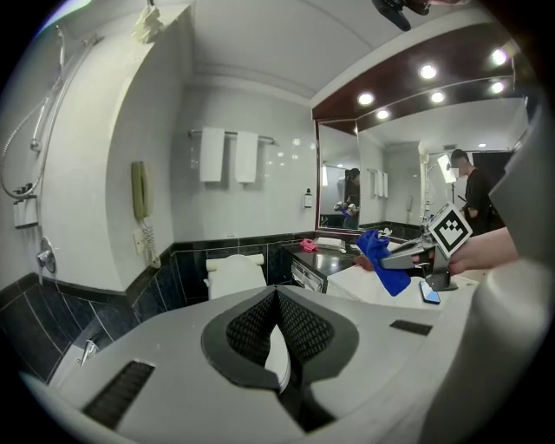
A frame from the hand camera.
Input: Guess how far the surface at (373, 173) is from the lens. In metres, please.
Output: 1.551m
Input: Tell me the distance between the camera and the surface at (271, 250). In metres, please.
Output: 1.056m
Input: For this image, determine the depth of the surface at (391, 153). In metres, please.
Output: 1.637m
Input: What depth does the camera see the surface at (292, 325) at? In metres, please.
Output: 0.079m
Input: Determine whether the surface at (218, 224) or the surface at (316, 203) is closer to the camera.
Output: the surface at (218, 224)
